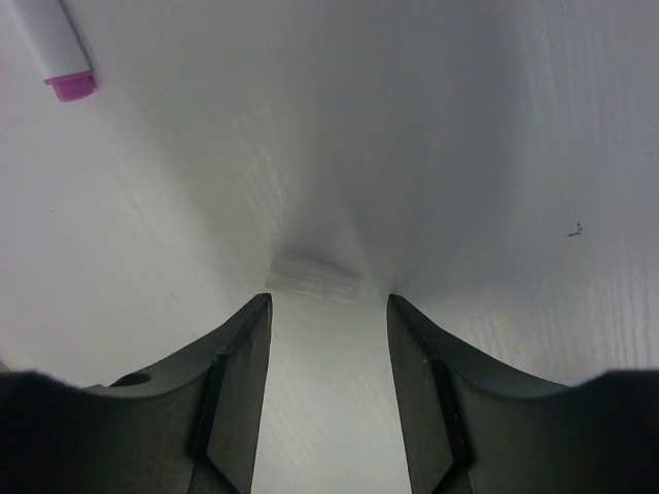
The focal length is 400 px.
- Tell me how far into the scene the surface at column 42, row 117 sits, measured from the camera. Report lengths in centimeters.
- 13.4 cm
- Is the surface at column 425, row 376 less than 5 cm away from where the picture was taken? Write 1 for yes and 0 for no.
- 0
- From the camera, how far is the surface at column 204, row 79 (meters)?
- 0.121 m
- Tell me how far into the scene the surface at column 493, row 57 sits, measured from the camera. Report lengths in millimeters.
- 108 mm
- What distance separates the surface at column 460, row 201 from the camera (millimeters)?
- 130 mm
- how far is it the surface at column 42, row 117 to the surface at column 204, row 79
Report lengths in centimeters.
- 6.1 cm
